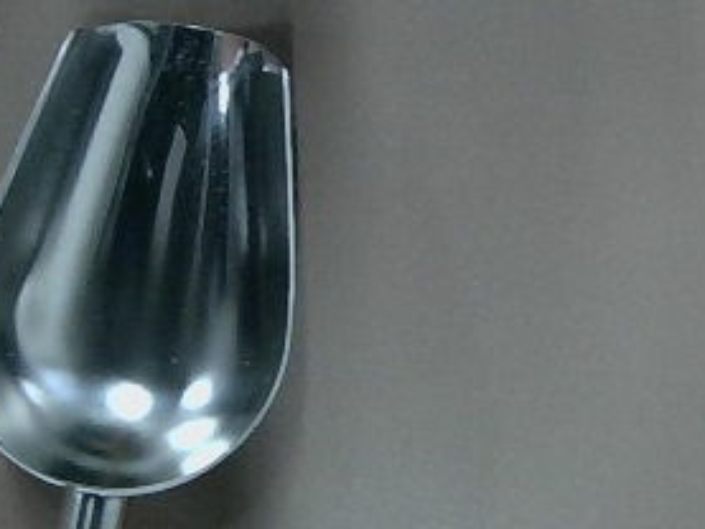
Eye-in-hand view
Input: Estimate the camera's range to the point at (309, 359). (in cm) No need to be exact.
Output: 38
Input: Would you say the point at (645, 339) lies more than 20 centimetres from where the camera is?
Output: Yes
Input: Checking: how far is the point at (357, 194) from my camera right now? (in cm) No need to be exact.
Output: 38
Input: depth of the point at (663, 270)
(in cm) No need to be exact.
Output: 38
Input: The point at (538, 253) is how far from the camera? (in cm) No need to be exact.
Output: 38
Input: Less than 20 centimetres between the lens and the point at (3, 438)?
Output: No
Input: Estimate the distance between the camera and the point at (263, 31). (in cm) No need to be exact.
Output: 38
